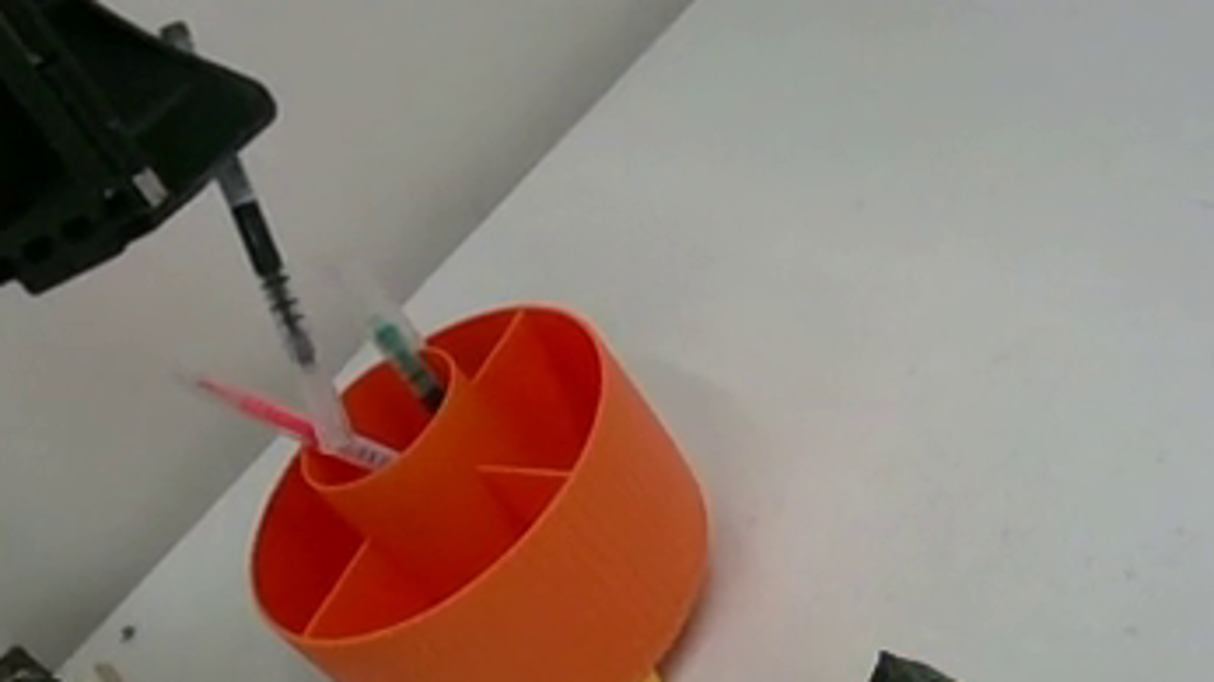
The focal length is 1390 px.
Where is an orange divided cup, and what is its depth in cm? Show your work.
Location: (491, 589)
Endpoints: (317, 662), (664, 431)
Span in pixels = √((664 - 317)² + (662 - 431)²) = 417 px
Actual span ≈ 13.4 cm
Depth = focal length × actual span / span in pixels = 1390 × 13.4 / 417 = 44.7 cm
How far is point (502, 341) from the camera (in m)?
0.490
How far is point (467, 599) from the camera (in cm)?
41.0
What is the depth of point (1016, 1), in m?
0.618
